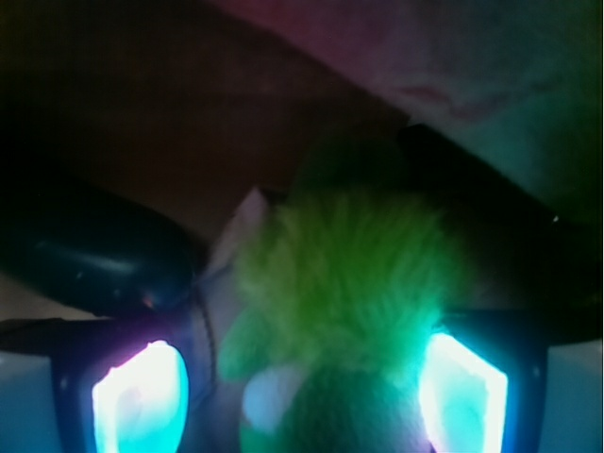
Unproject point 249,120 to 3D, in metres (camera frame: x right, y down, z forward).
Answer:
(-0.010, -0.030, 0.084)

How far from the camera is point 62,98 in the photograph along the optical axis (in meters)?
0.075

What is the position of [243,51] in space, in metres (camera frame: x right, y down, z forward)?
(-0.011, -0.046, 0.078)

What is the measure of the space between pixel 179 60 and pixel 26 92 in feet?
0.133

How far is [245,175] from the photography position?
0.286ft

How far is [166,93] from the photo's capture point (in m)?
0.079

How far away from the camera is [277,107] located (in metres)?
0.084

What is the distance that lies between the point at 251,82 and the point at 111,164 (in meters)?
0.043

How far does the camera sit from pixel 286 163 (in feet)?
0.292

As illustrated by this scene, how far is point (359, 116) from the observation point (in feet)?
0.295

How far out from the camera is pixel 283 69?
81 millimetres

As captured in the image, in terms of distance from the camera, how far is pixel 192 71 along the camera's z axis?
0.078 m

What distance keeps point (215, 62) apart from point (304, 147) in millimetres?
32
